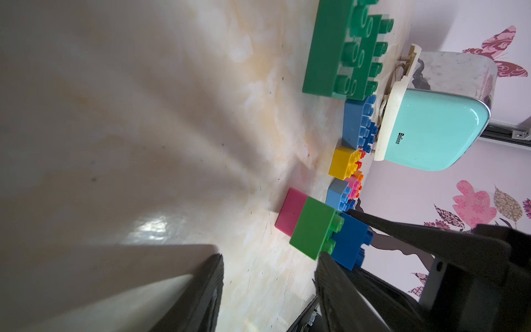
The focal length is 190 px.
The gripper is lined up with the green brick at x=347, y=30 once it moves 42 millimetres right and 100 millimetres up.
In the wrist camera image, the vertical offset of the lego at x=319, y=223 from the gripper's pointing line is 3 millimetres up.
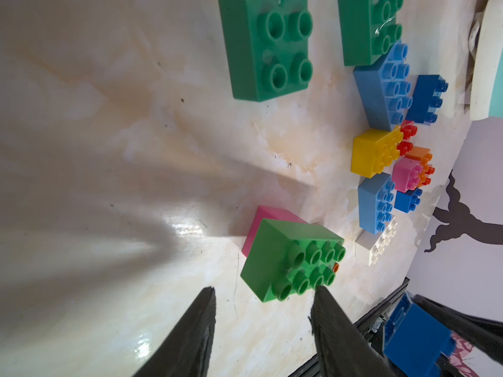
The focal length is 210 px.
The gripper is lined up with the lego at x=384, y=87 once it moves 88 millimetres right and 76 millimetres up.
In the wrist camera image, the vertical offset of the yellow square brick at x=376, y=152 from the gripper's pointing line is 29 millimetres up.
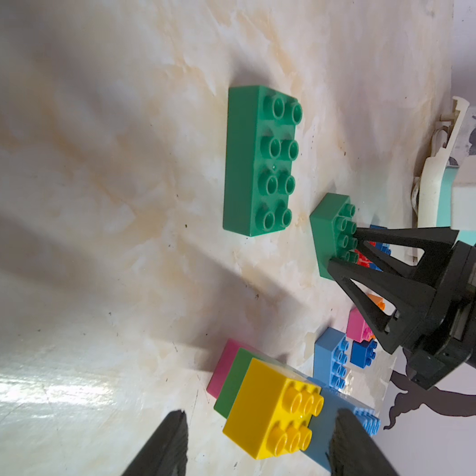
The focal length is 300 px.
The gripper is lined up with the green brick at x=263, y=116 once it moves 4 millimetres right and 80 millimetres up.
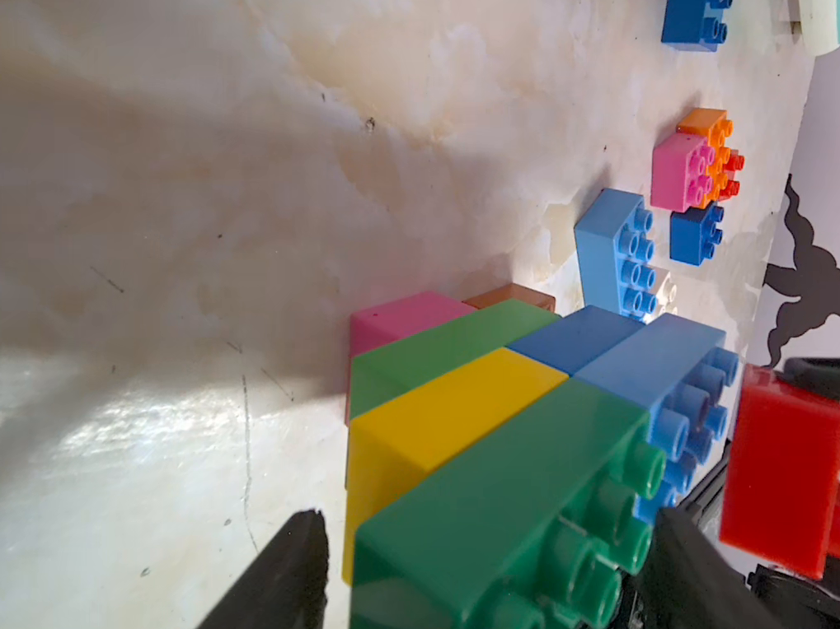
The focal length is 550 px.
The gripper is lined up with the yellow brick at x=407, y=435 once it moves 13 millimetres left and 17 millimetres up.
